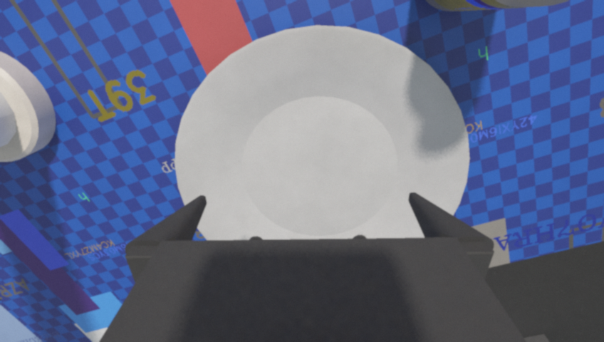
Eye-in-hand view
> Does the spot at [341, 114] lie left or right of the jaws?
right
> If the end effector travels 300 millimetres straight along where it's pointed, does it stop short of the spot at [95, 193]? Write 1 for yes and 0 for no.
0
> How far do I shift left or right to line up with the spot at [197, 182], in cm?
left 9.2 centimetres
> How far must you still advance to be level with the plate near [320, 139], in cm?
11.2 centimetres
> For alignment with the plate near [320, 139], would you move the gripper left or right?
right
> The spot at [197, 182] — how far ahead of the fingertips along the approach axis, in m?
0.100 metres
